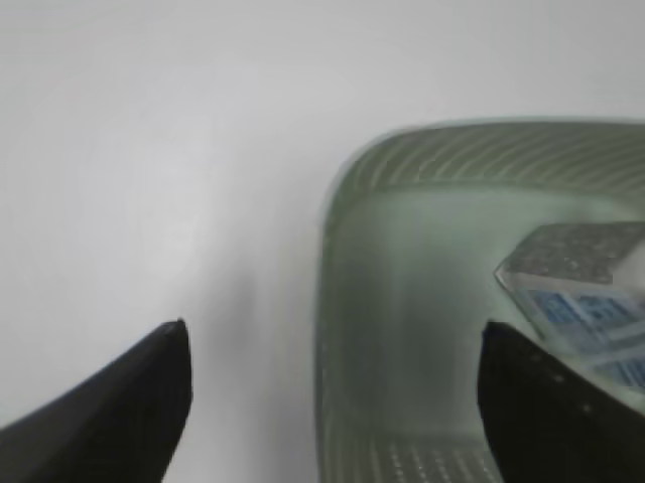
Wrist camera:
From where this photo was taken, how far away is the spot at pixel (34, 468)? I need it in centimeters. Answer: 6.3 cm.
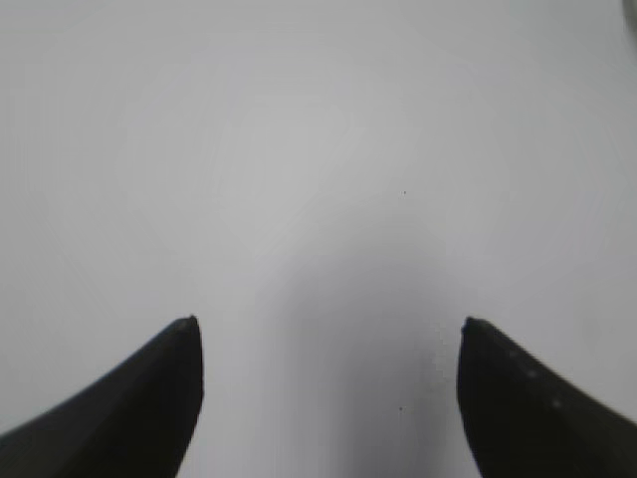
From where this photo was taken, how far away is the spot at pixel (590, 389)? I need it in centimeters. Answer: 31.2 cm.
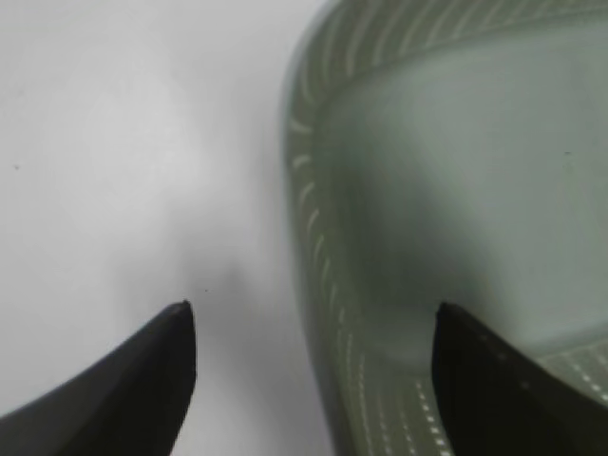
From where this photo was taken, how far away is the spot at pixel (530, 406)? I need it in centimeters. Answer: 7.5 cm.
